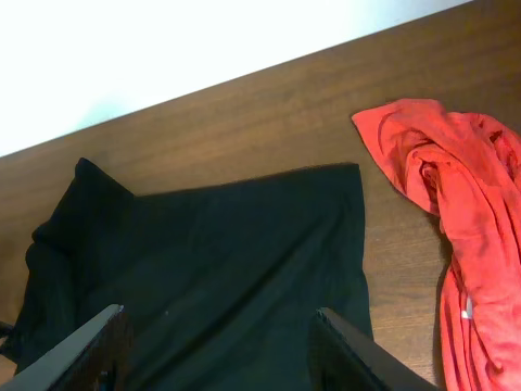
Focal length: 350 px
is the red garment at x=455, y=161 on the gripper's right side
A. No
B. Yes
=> B
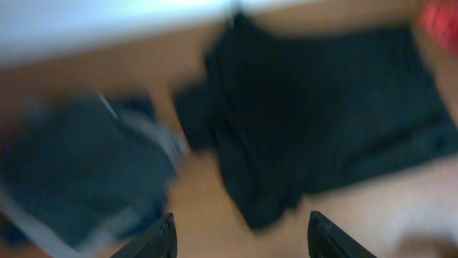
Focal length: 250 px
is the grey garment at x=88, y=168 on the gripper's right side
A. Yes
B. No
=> B
